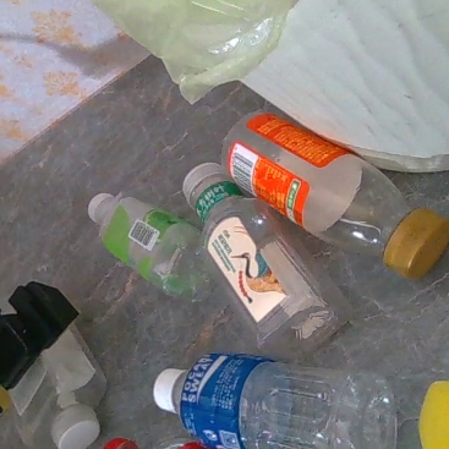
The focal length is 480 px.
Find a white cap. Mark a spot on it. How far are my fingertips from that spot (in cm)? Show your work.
Where the fingertips would meet: at (191, 403), depth ≈ 9.3 cm
White cap: at (75, 428), depth ≈ 42.9 cm
Ahead = object depth − fingertip depth = 42.9 − 9.3 = 33.6 cm
Right of the fingertips ≈ -10.4 cm
Down from the fingertips ≈ 15.0 cm
Straight-line distance = √(ahead² + right² + down²) = √(33.6² + (-10.4)² + 15.0²) = 38.2 cm
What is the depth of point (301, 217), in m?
0.306
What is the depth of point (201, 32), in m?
0.154
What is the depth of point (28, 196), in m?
0.670
